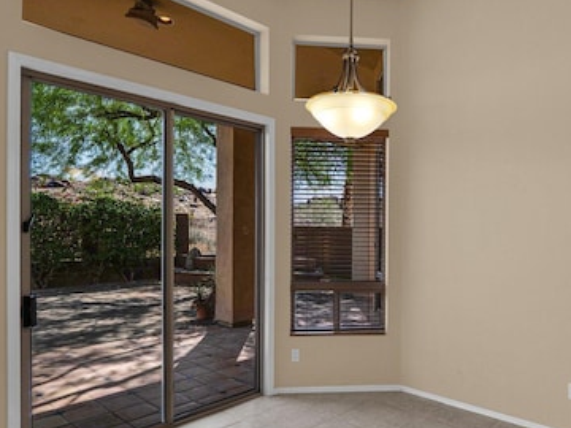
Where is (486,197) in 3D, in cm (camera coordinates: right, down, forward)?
(165, -14, 345)

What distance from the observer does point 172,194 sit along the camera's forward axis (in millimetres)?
3535

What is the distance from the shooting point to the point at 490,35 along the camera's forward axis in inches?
137

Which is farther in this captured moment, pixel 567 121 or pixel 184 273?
pixel 184 273

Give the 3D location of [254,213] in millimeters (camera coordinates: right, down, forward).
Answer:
(-260, -3, 4184)

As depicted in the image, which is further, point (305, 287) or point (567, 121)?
point (305, 287)

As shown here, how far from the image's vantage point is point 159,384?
12.2 feet

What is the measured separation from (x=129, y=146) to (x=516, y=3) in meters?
3.14

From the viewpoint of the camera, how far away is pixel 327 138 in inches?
162

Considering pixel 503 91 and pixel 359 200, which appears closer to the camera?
pixel 503 91

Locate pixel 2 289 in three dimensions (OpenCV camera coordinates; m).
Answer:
(-1.59, 0.44, 2.79)

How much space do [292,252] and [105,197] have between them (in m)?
1.61

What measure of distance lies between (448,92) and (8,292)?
3.47 metres

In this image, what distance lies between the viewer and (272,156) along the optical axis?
408 centimetres

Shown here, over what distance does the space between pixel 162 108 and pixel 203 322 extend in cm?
181

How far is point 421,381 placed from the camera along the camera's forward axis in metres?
3.85

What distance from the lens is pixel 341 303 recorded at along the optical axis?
4113 mm

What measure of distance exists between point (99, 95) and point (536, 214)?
3247 millimetres

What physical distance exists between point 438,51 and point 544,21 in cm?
89

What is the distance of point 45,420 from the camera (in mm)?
3353

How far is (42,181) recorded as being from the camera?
304cm
